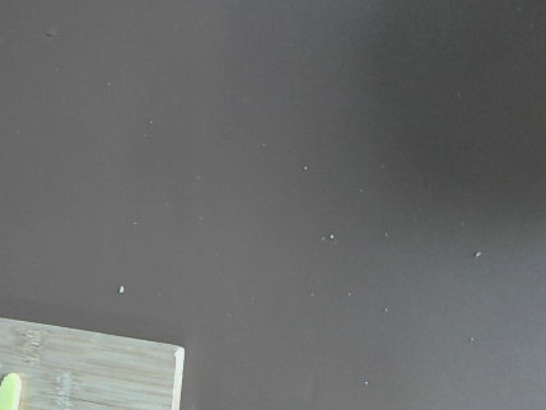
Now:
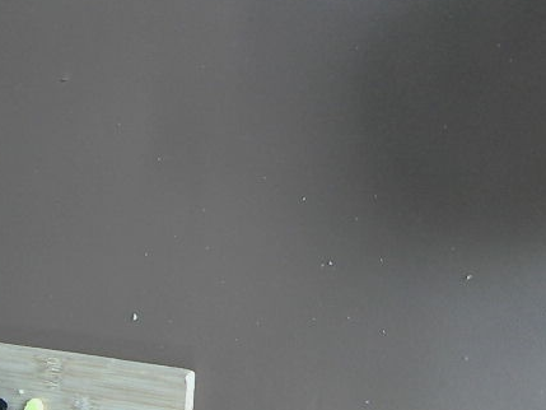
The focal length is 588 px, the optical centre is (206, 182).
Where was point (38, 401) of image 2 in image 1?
[16, 376]
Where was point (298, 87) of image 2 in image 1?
[303, 47]
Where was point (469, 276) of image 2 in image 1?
[478, 254]
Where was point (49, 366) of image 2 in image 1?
[28, 339]
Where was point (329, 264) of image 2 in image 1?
[330, 237]
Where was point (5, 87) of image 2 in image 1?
out of view
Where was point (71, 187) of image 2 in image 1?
[56, 150]
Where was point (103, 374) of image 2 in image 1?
[87, 349]
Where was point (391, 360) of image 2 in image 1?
[393, 340]
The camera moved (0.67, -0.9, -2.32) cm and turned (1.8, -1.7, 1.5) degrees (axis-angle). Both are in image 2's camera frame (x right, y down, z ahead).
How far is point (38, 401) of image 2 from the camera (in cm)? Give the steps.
Match in image 1: (16, 376)
Lens distortion: small
With the camera's turn undone = (16, 376) rotated by (-1.8, 1.7, -1.5) degrees = (38, 400)
Parallax in y = 400 - 401 = -1 px, too small to triangulate
Depth by eye ≈ 35.5 cm
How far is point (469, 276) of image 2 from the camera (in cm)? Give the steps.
Match in image 1: (478, 254)
Lens distortion: small
With the camera's turn undone = (478, 254) rotated by (-1.8, 1.7, -1.5) degrees = (503, 266)
Parallax in x = 503 - 469 = 34 px
Pixels from centre = 503 - 206 = 297 px
Depth = (focal length * move right - pixels from centre * move ahead) / parallax = (588 * 0.67 - 297 * (-2.32)) / 34 = (393.96 - (-689.04)) / 34 = 1083 / 34 = 31.9 cm
